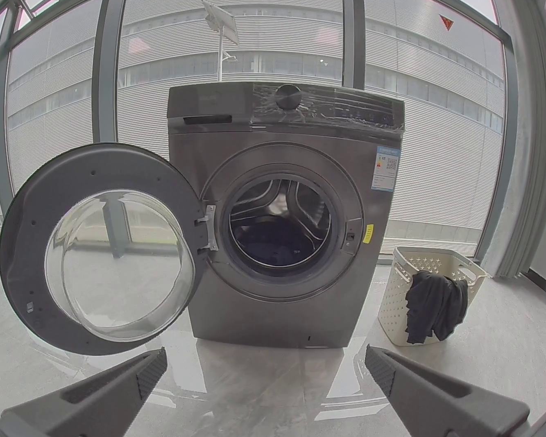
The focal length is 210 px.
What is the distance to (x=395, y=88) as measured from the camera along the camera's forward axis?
114.0 cm

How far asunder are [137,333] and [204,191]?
37.1cm

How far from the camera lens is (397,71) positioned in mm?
1104

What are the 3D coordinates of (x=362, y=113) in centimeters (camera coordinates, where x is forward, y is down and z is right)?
(46.7, -25.5, 21.4)

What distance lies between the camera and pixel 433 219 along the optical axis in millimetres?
1425

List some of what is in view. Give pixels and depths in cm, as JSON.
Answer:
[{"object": "dark garment", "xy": [438, 303], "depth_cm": 56.8}, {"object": "glossy grey floor", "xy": [253, 430], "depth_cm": 40.7}, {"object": "washing machine", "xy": [277, 324], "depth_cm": 66.2}, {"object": "laundry basket", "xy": [396, 311], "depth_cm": 73.1}]

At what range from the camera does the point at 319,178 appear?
0.531 m

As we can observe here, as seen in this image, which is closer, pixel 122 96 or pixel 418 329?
pixel 418 329

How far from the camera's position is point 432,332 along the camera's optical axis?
2.221ft

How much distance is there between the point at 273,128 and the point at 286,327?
2.007ft

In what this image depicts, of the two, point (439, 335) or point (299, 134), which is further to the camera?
point (439, 335)

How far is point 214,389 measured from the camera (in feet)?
1.715

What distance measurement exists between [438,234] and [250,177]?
1701 mm

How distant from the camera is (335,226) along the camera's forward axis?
0.564 m

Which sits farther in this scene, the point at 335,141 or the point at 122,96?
the point at 122,96

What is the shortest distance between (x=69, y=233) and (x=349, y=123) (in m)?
0.606

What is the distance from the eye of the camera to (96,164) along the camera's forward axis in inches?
11.44

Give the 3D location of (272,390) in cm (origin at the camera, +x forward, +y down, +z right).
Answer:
(54.1, 54.1, 0.4)
